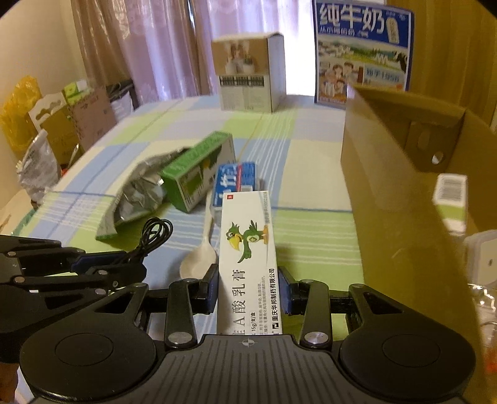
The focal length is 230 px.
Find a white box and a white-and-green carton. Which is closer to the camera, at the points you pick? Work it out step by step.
White box: pixel (249, 292), depth: about 12.8 cm
White-and-green carton: pixel (189, 177), depth: about 27.4 cm
Depths: 12.8 < 27.4
Answer: white box
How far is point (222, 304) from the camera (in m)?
0.125
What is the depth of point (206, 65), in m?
1.218
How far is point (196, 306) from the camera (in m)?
0.095
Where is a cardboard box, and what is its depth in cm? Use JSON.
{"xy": [249, 62], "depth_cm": 41.6}
